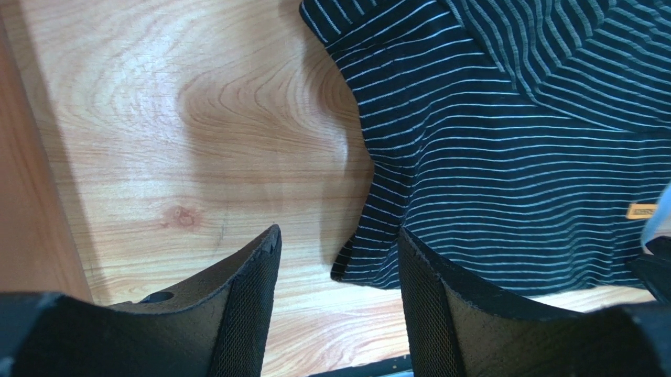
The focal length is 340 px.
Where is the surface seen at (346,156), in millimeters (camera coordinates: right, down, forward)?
(3, -16, 157)

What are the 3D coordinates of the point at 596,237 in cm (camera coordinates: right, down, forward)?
(16.9, 3.0, 22.3)

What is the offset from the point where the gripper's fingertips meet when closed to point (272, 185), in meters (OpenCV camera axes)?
(-0.030, -0.022, 0.004)

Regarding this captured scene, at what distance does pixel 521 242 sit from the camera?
20.6 cm

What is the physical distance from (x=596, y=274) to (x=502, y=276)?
79 mm

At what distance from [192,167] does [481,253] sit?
0.165 m

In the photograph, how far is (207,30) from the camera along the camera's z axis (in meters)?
0.123

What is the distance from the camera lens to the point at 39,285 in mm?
118

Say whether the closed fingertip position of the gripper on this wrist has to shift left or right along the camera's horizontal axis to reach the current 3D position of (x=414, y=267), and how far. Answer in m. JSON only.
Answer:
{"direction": "right", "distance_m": 0.026}

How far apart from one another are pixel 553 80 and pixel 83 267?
9.14 inches

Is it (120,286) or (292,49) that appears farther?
(120,286)

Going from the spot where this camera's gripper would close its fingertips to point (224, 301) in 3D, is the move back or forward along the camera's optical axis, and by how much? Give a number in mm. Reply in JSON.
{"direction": "back", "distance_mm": 71}

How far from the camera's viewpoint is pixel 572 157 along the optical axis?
18.8 centimetres

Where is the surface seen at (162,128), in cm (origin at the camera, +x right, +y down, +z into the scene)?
(-7.0, -2.5, 13.2)

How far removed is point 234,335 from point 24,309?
58 mm

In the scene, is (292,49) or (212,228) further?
(212,228)

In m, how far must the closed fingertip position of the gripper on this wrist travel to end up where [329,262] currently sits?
0.034

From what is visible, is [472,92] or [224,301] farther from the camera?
[472,92]

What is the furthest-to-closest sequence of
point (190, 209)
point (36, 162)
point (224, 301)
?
point (190, 209), point (36, 162), point (224, 301)

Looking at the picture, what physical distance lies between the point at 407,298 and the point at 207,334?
0.259 ft

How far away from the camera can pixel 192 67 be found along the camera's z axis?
4.98 inches

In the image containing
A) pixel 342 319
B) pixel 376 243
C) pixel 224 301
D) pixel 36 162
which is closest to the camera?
pixel 224 301

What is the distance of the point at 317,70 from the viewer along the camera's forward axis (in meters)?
0.139

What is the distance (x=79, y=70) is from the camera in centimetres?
11.8

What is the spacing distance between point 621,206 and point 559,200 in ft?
0.177

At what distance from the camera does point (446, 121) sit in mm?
159

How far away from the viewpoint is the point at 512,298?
0.079 meters
